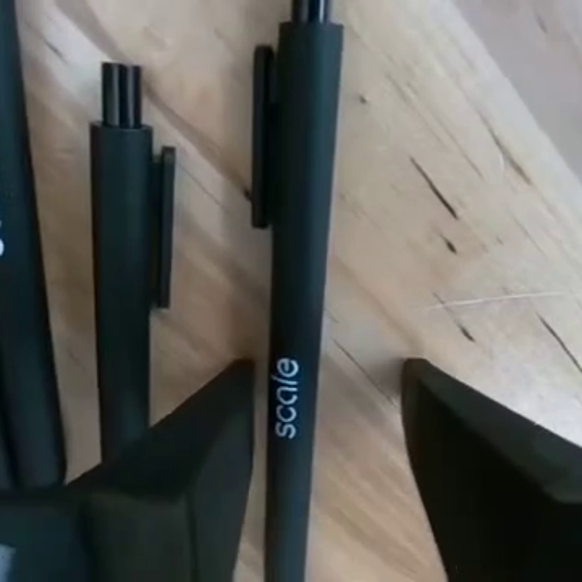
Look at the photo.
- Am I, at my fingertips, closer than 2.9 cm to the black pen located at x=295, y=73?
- No.
